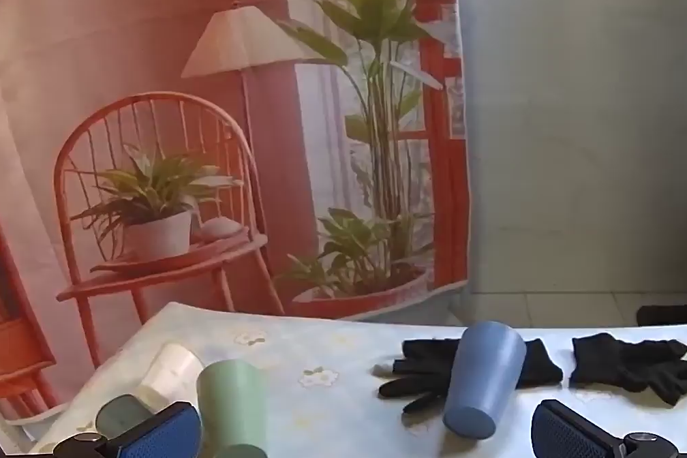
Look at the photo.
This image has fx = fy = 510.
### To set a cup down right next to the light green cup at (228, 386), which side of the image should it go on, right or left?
left

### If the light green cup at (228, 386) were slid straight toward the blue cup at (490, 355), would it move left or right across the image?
right

